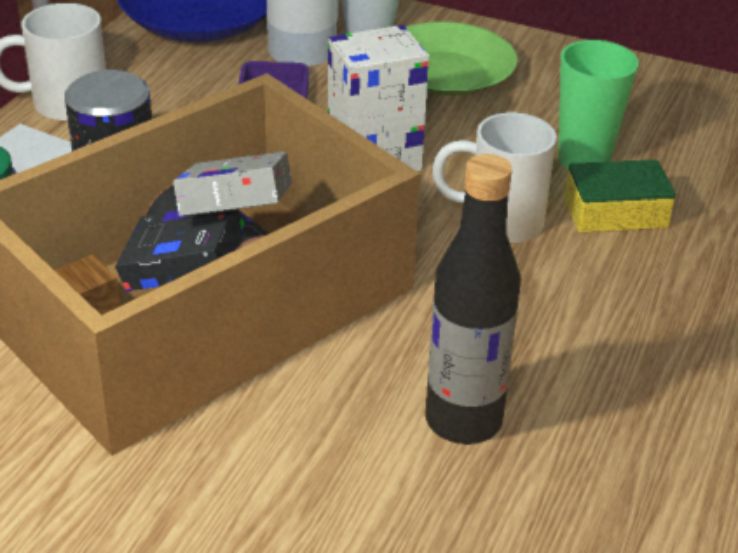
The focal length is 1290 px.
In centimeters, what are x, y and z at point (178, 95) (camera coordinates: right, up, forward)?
(-19.8, 18.8, 134.0)

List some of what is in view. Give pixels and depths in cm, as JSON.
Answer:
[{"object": "mug", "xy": [54, 54], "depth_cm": 125.0}, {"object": "box", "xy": [177, 246], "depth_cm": 99.5}, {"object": "bottle", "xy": [475, 313], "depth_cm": 88.8}]

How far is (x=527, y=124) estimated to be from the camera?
1.156 metres

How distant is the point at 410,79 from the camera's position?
1.174 meters

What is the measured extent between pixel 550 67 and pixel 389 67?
1.017 ft

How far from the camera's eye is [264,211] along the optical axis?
118.3 centimetres

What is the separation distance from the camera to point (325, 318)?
1045 mm

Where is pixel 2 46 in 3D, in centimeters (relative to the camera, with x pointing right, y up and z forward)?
(-35.9, 22.6, 126.4)

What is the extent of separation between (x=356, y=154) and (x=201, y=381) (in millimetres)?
231

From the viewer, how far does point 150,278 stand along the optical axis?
3.282ft

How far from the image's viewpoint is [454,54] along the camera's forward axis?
1.413 meters

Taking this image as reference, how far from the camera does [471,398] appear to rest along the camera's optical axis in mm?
940

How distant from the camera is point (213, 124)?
1.116 m

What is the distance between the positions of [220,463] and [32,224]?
255 millimetres
